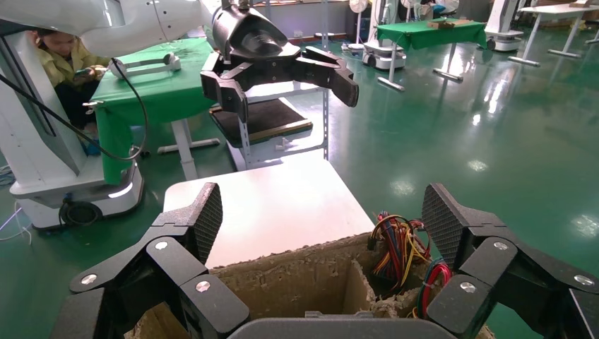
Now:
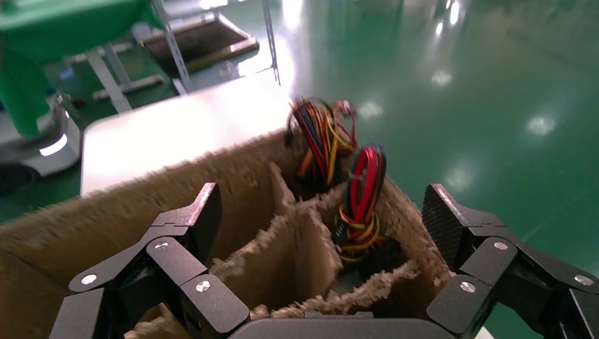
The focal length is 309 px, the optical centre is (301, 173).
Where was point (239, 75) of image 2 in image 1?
[292, 150]
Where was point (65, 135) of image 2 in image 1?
[131, 183]
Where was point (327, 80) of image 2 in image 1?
[369, 160]
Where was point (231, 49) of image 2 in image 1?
[288, 127]
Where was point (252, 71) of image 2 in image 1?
[304, 147]
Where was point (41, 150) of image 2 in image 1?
[110, 195]
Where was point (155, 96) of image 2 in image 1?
[210, 155]
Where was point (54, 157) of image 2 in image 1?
[117, 200]
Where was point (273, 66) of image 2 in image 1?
[323, 145]
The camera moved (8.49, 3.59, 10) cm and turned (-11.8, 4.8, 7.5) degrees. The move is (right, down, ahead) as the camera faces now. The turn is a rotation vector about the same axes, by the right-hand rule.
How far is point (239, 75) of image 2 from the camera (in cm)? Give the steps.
Same point in image 1: (292, 150)
Lens distortion: small
Corrected for the turn = (292, 150) rotated by (11.8, -4.8, -7.5) degrees = (258, 87)
Parallax in x = 258 - 239 = 19 px
Pixels from centre = 258 - 301 = -43 px
Depth = (focal length · move right - pixels from centre · move ahead) / parallax = (309 · 8.49 - (-43) · 10) / 19 = (2623.41 - (-430)) / 19 = 3053.41 / 19 = 160.7 cm
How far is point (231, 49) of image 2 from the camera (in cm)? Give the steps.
Same point in image 1: (288, 127)
Lens distortion: small
Corrected for the turn = (288, 127) rotated by (11.8, -4.8, -7.5) degrees = (250, 62)
Parallax in x = 250 - 231 = 19 px
Pixels from centre = 250 - 301 = -51 px
Depth = (focal length · move right - pixels from centre · move ahead) / parallax = (309 · 8.49 - (-51) · 10) / 19 = (2623.41 - (-510)) / 19 = 3133.41 / 19 = 164.9 cm
